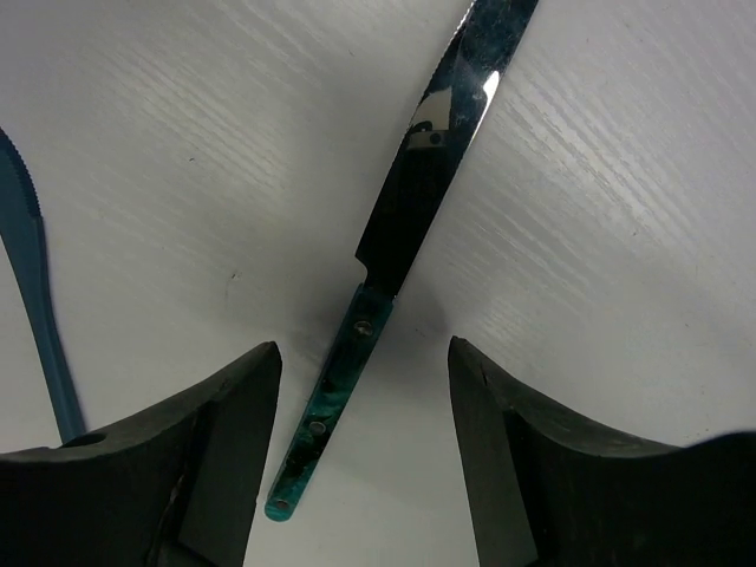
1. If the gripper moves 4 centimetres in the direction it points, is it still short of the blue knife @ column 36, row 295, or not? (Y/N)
N
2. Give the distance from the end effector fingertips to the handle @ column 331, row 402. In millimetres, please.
about 33 millimetres
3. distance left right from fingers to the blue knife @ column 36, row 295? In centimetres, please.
left 11.1 centimetres
